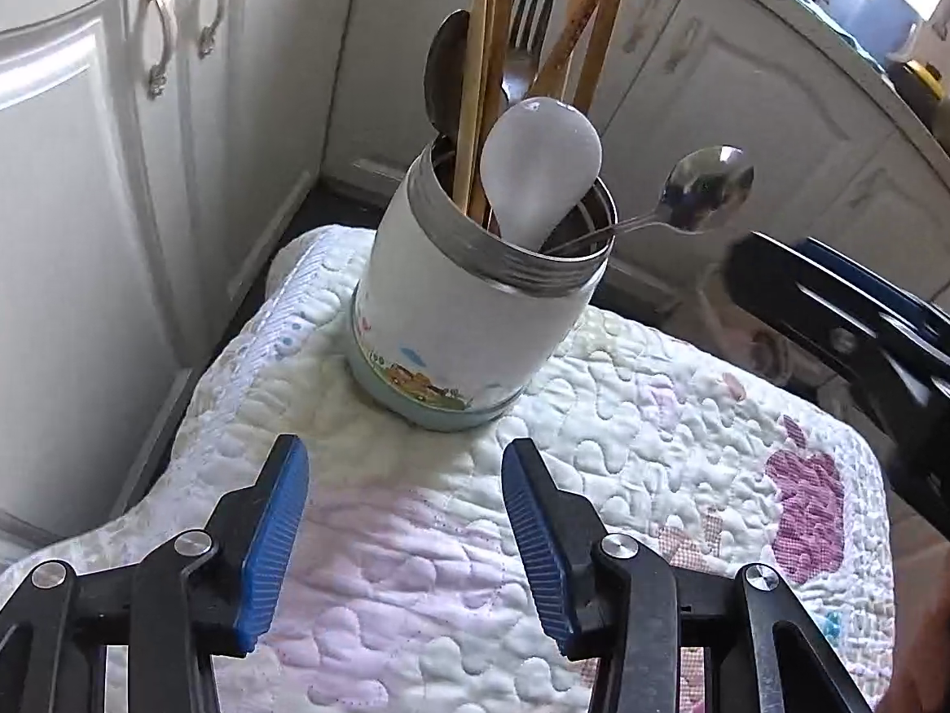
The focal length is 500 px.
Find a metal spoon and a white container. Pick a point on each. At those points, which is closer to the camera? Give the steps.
Metal spoon: at (710, 182), depth ≈ 14.7 cm
White container: at (456, 315), depth ≈ 18.6 cm
Comparison: 14.7 < 18.6
Closer to the camera: metal spoon
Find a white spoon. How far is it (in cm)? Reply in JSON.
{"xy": [542, 153], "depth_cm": 17.9}
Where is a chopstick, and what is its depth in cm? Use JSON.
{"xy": [601, 36], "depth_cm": 16.8}
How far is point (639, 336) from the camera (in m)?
0.321
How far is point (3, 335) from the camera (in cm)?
24.5
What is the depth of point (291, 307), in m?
0.276
